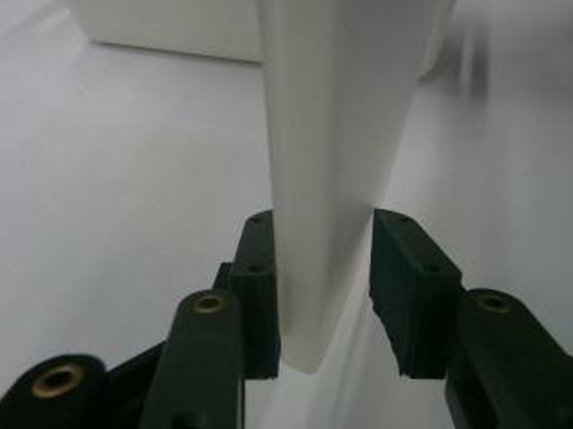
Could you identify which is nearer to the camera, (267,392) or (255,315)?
(255,315)

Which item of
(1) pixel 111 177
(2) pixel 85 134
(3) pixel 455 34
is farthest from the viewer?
(3) pixel 455 34

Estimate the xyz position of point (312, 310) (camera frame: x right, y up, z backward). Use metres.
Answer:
(0.006, -0.021, -0.086)

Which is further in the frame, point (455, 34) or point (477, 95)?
point (455, 34)

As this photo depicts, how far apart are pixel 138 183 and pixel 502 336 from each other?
7.73 inches

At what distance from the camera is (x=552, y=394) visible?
5.1 centimetres

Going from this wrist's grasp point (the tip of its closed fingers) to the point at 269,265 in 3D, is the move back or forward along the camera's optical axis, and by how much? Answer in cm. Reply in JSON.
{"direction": "back", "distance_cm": 3.4}

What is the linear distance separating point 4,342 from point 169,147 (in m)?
0.125

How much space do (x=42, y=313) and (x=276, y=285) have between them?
0.460 ft

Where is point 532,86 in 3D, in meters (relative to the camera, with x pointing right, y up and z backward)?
(0.162, 0.084, -0.250)

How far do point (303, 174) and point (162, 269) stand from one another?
0.447 ft

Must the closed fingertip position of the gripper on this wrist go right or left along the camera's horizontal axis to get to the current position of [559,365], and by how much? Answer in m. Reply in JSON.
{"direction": "right", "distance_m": 0.028}

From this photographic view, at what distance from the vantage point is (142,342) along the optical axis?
16.1cm

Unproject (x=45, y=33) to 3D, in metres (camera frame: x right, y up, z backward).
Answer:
(-0.199, 0.150, -0.324)

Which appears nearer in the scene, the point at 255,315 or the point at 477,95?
the point at 255,315

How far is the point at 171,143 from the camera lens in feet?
0.767

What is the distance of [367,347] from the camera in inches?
6.10

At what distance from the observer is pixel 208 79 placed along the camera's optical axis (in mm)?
272

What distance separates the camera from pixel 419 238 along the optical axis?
8.9 cm

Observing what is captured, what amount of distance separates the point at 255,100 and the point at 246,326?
0.202 metres

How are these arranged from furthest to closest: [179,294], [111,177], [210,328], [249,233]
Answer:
[111,177]
[179,294]
[249,233]
[210,328]

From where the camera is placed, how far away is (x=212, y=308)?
2.80 inches

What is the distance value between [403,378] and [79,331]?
0.439ft

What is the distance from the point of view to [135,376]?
0.065m

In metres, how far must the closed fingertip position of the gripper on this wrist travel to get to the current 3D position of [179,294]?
0.089

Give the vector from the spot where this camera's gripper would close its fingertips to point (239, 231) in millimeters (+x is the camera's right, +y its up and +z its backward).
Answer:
(-36, -1, -79)

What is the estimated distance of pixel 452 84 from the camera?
255 millimetres
